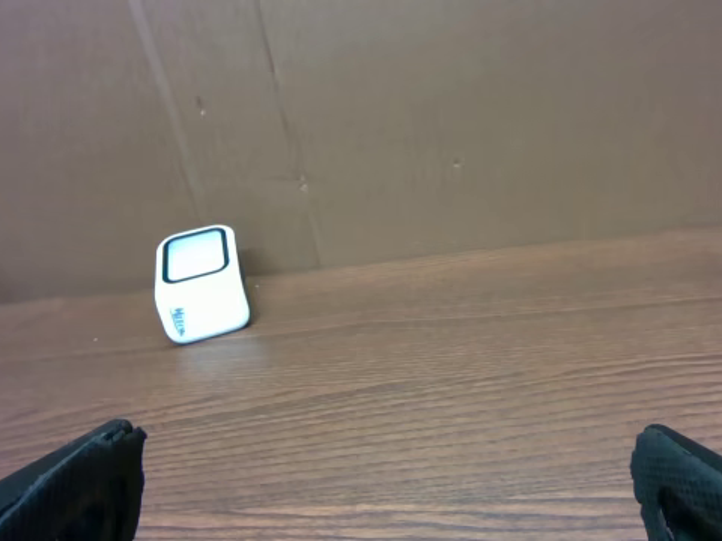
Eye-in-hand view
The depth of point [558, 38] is fifty-one centimetres.
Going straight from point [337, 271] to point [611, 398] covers thirty-eight centimetres.
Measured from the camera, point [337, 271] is sixty-five centimetres away.
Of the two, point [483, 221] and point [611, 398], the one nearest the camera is point [611, 398].
